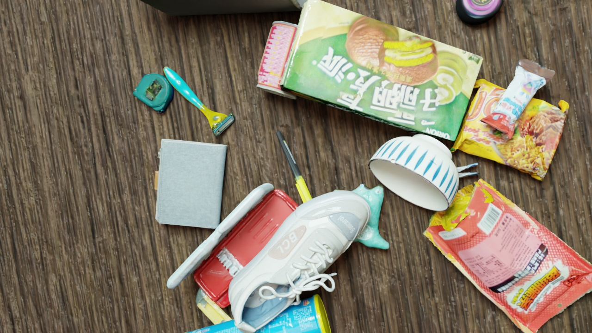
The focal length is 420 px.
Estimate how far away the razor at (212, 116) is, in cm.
65.1
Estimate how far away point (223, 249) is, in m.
0.56
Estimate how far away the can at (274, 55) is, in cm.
60.3
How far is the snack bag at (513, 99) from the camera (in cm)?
53.3
